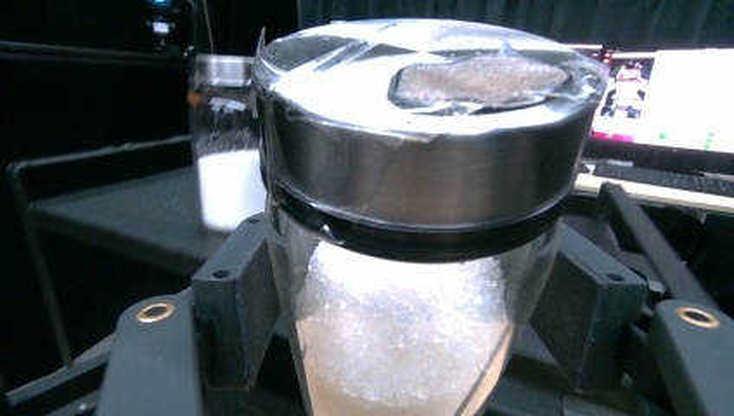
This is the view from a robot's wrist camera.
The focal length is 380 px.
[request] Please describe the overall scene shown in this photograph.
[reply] A clear container with a metal lid and white granular contents stands between the dark jaws of a gripper. Behind it, another clear container holding a white substance rests on a dark surface to the left, while a lit screen and a keyboard are visible to the right. The surroundings are largely dark, with a curtain in the background.
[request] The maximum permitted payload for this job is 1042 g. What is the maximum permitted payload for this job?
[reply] The maximum permitted payload is 1042 g.
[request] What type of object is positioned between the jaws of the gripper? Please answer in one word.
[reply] Jar
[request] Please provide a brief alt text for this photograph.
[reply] Glass jar of white granules between gripper jaws
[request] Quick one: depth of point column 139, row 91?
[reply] The depth is 119.5cm.
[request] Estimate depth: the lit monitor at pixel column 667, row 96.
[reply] Estimated at 152.8cm.
